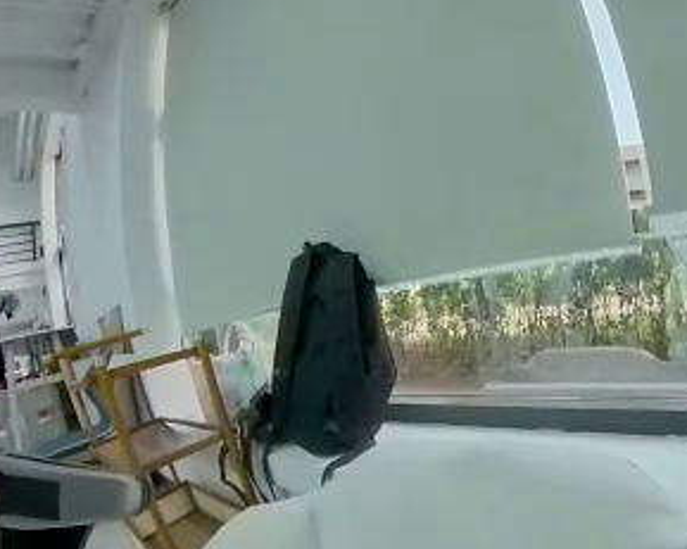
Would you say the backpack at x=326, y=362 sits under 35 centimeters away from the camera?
nope
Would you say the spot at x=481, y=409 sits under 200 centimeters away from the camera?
yep
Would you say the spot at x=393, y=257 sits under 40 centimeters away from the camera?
nope
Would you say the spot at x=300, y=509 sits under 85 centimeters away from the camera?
yep
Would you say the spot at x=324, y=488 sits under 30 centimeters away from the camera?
nope
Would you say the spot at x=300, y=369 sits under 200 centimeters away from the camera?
yep
